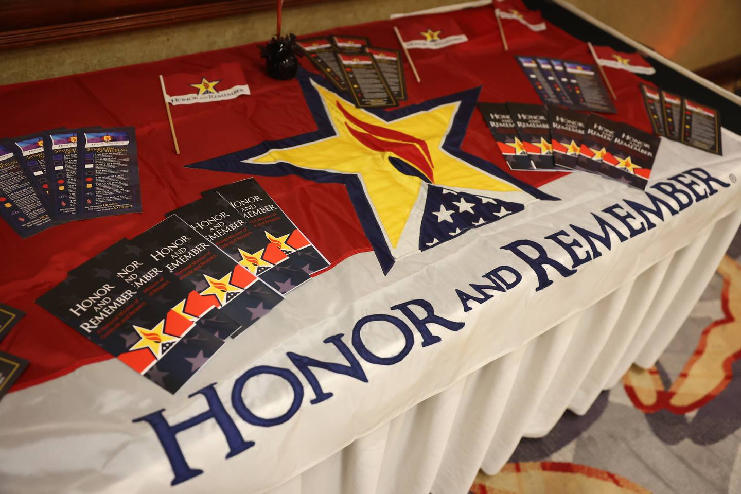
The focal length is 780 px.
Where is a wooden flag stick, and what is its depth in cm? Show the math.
Position in the image: (169, 116)
Endpoints: (160, 74), (178, 153)
Span in the image = sqrt((178 - 160)^2 + (153 - 74)^2) = 81 px
True span ≈ 14.0 cm
Depth = focal length * true span / span in the image = 780 * 14.0 / 81 = 134.8 cm
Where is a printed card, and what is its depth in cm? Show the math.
Position in the image: (208, 271)
Endpoints: (147, 229), (266, 313)
Span in the image = sqrt((266 - 147)^2 + (313 - 229)^2) = 146 px
True span ≈ 21.0 cm
Depth = focal length * true span / span in the image = 780 * 21.0 / 146 = 112.2 cm
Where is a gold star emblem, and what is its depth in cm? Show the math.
Position in the image: (373, 156)
Endpoints: (244, 161), (520, 192)
Span in the image = sqrt((520 - 244)^2 + (192 - 161)^2) = 278 px
True span ≈ 50.5 cm
Depth = focal length * true span / span in the image = 780 * 50.5 / 278 = 141.7 cm
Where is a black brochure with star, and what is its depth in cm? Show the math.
Position in the image: (129, 324)
Endpoints: (58, 284), (200, 364)
Span in the image = sqrt((200 - 58)^2 + (364 - 284)^2) = 163 px
True span ≈ 22.1 cm
Depth = focal length * true span / span in the image = 780 * 22.1 / 163 = 105.8 cm
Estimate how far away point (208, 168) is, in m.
1.322
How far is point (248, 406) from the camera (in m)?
1.010
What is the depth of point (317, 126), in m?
1.470
